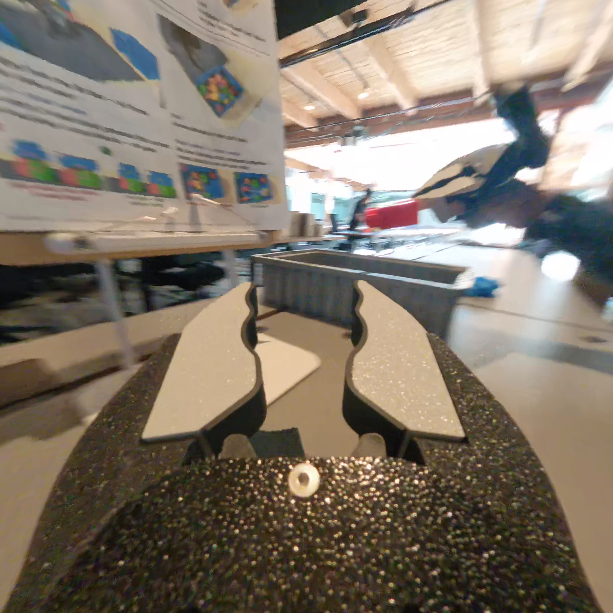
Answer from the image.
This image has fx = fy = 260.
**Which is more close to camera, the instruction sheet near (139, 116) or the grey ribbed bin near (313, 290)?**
instruction sheet

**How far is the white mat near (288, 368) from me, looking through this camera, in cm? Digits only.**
32.4

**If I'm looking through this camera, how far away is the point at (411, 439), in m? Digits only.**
0.061

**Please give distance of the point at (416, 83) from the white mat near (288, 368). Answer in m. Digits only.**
6.373

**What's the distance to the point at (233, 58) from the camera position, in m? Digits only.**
0.289

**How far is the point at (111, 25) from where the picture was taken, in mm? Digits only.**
209

